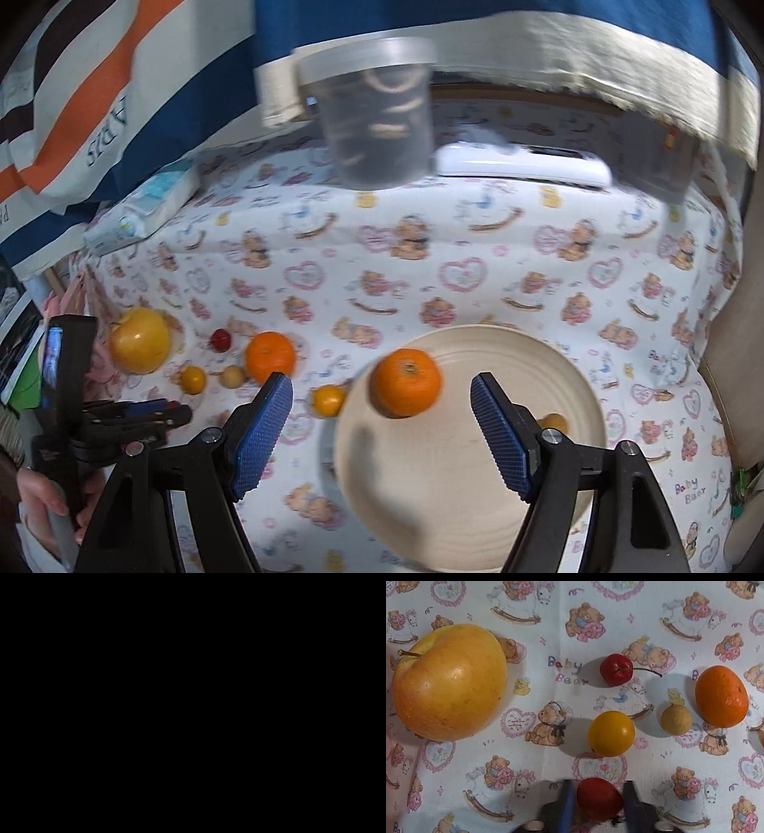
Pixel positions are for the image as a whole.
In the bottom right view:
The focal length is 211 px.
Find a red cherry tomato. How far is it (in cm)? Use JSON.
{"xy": [598, 798], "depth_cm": 11.1}
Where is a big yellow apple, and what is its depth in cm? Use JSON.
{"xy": [450, 682], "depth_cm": 9.3}
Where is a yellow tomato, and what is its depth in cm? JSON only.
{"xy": [611, 733], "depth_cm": 12.7}
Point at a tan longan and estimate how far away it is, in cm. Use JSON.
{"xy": [676, 719], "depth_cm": 14.1}
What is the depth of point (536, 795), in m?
0.128
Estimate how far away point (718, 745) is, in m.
0.152
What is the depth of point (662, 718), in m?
0.147
